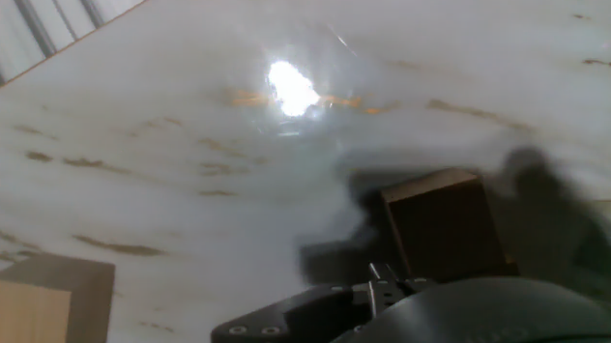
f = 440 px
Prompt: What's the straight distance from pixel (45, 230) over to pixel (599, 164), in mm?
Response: Close to 423 mm.

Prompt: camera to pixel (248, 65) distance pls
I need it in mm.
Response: Roughly 327 mm from the viewpoint.

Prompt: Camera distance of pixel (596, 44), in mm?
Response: About 313 mm.

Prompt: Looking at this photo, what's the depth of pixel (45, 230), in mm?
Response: Approximately 344 mm.

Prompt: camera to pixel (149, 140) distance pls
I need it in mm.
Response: Roughly 335 mm.

